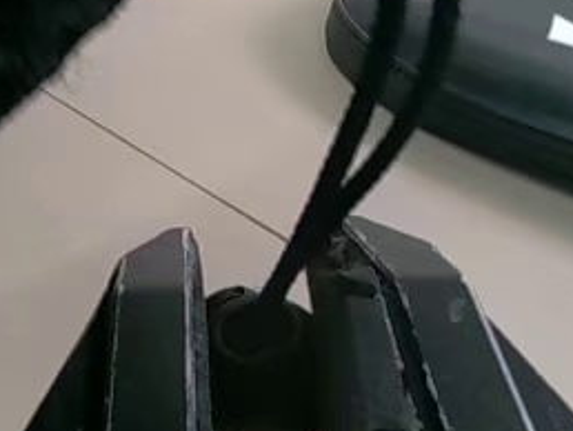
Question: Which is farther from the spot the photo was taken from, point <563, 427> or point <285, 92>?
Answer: point <285, 92>

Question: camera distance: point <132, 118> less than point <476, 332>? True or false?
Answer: false

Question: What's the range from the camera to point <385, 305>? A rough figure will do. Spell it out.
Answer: eighty-one millimetres

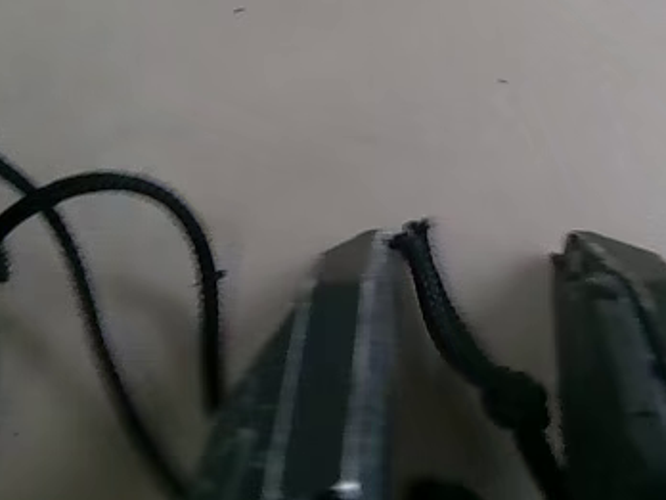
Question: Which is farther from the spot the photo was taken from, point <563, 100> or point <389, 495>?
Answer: point <563, 100>

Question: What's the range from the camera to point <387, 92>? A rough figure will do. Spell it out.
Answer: one hundred fifteen millimetres

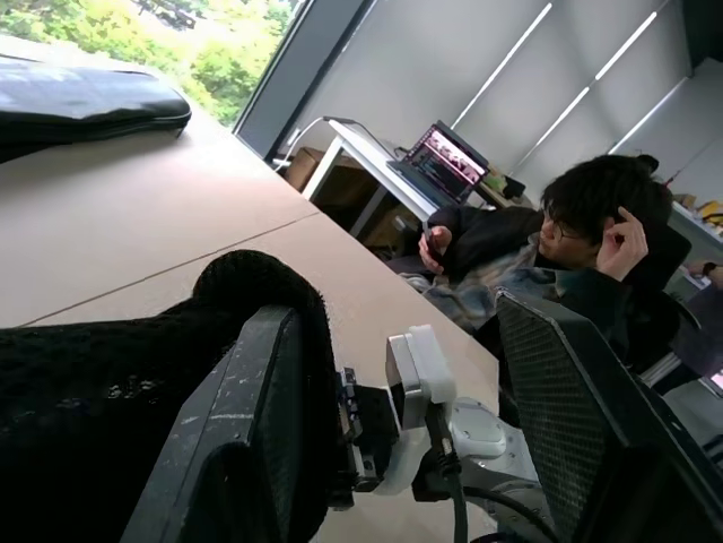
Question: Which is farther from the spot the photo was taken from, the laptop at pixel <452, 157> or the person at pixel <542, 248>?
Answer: the laptop

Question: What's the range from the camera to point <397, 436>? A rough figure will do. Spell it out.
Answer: two hundred forty-eight millimetres

